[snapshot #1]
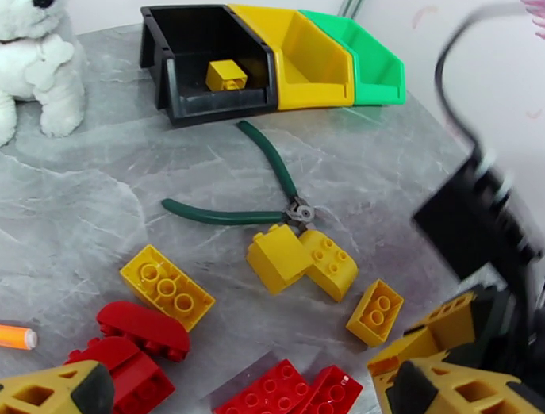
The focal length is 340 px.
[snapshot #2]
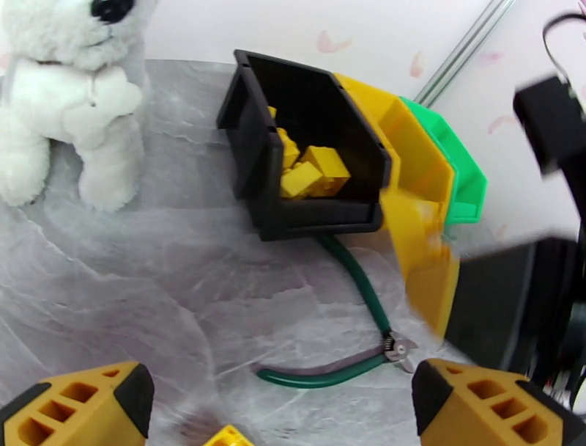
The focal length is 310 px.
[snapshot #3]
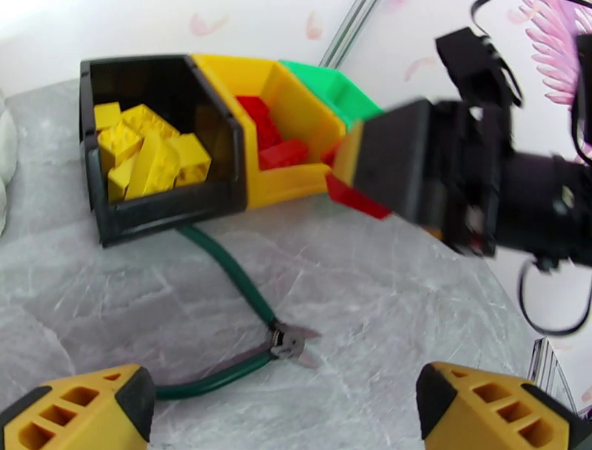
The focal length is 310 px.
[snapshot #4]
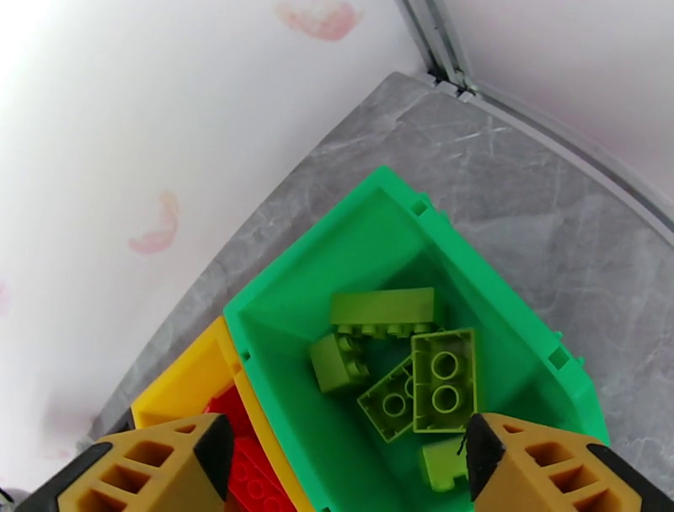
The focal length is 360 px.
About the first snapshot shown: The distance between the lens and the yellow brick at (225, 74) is 36 centimetres.
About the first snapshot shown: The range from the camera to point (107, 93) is 34 centimetres.
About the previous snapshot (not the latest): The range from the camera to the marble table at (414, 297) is 31 centimetres.
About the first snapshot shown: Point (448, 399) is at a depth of 6 centimetres.
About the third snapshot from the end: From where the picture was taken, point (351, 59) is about 46 centimetres away.
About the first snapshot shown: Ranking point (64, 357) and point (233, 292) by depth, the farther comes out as point (233, 292).
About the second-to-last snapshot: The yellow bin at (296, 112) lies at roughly 34 centimetres from the camera.
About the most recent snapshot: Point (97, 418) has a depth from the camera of 36 centimetres.
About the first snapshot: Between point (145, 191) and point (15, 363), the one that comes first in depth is point (15, 363).
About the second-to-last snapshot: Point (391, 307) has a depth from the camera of 29 centimetres.
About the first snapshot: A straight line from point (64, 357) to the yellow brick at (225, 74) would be 33 centimetres long.
